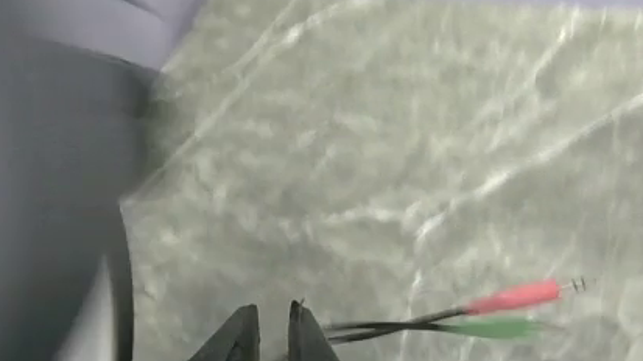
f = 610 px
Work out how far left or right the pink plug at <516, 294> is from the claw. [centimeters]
It comes to 11.6cm right.

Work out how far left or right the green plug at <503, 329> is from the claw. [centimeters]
It comes to 10.8cm right.

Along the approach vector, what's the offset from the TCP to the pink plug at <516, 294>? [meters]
I'd say 0.096m.

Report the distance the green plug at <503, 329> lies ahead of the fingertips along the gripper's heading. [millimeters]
Close to 81mm.

